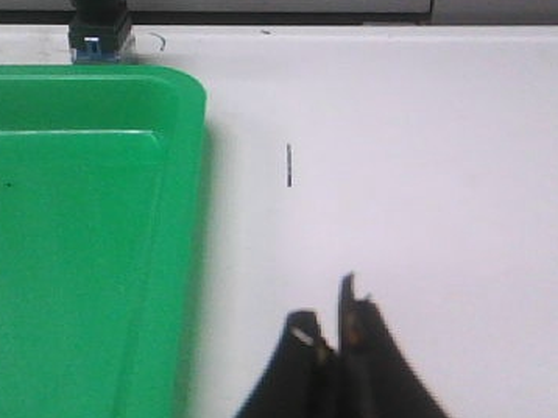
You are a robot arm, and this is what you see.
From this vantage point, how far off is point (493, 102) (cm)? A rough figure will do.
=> 45 centimetres or so.
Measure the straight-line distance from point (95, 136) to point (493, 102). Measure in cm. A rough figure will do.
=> Roughly 23 centimetres in a straight line.
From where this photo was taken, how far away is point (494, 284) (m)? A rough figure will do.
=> About 0.33 metres from the camera.
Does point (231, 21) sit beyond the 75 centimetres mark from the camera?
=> No.
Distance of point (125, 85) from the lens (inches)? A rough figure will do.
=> Its depth is about 16 inches.
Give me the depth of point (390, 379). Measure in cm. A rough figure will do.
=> About 9 centimetres from the camera.
